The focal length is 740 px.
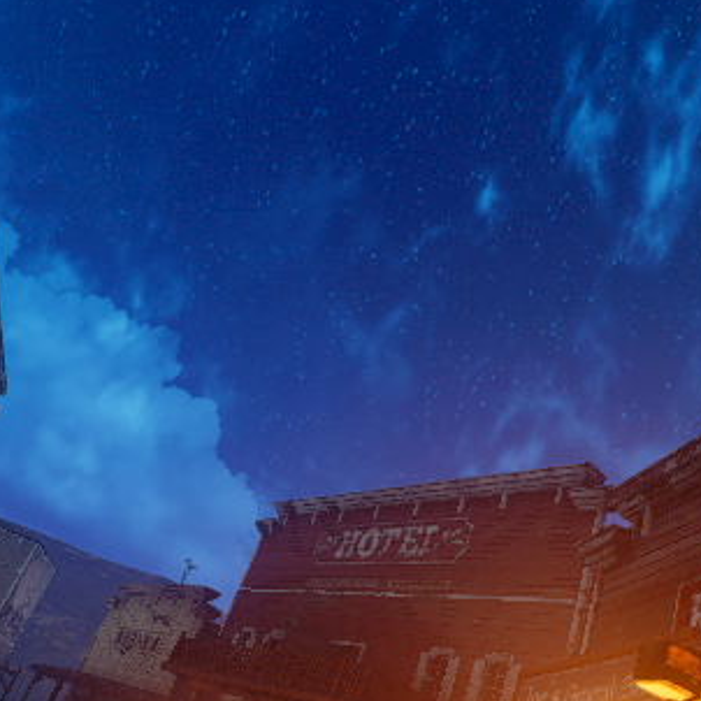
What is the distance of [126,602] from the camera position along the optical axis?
119 ft

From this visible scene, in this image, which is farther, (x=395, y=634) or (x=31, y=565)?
(x=31, y=565)

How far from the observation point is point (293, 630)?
2538cm

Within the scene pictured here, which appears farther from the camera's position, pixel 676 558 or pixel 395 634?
pixel 395 634

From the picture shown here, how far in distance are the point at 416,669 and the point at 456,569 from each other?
3.15 metres

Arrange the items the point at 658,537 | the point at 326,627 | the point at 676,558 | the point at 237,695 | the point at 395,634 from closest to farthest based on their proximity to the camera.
the point at 676,558
the point at 658,537
the point at 237,695
the point at 395,634
the point at 326,627

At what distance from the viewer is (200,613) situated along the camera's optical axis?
3005 centimetres

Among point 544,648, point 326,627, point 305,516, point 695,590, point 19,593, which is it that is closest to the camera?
point 695,590

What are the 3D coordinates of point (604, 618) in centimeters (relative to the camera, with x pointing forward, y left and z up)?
(1207, -421, -453)

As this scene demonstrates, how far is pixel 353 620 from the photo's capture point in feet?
77.0

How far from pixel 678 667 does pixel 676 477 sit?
10199 millimetres

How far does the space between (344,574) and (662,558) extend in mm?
15703

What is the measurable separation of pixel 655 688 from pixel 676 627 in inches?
352

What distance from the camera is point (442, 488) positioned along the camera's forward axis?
2408 cm

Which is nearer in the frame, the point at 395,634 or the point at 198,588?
the point at 395,634

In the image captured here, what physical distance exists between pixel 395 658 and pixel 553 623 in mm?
5278

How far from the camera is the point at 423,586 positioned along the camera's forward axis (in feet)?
73.0

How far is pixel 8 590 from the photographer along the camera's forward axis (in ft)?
153

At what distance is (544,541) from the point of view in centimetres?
2006

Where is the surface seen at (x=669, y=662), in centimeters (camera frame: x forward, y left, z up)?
(227, -100, -99)

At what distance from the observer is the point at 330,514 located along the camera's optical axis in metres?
28.3

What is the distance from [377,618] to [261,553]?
28.7 feet

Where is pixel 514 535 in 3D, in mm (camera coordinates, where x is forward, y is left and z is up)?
(21005, -4669, -5428)
